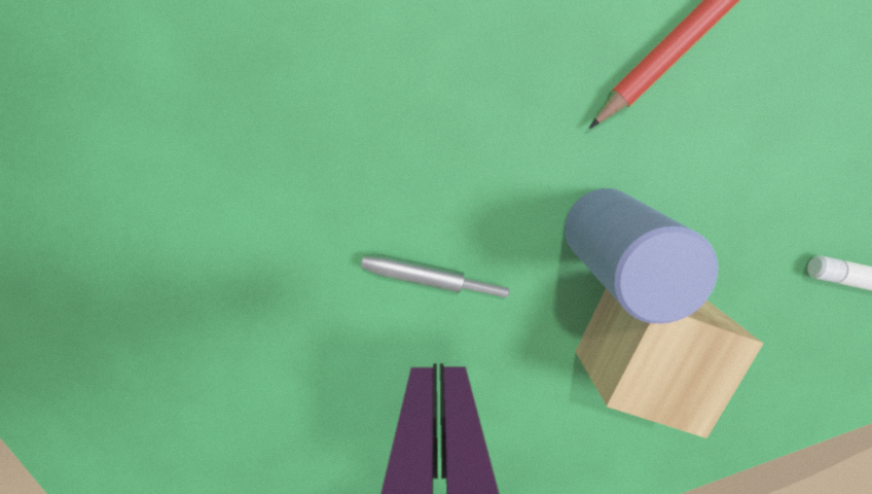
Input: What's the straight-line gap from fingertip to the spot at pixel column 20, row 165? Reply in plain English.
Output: Straight-line range from the fingertips to the spot at pixel column 20, row 165: 166 millimetres.
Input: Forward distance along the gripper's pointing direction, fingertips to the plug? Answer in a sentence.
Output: The plug lies ahead of the gripper tips, along the gripper axis, by 69 millimetres.
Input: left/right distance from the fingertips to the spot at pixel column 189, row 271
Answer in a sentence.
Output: Relative to the jaws, the side-to-side position of the spot at pixel column 189, row 271 is 91 millimetres to the left.
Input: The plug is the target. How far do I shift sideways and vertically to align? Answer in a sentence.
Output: The lateral and vertical move bringing the gripper in line with the plug is 4 millimetres to the left and 0 millimetres up.
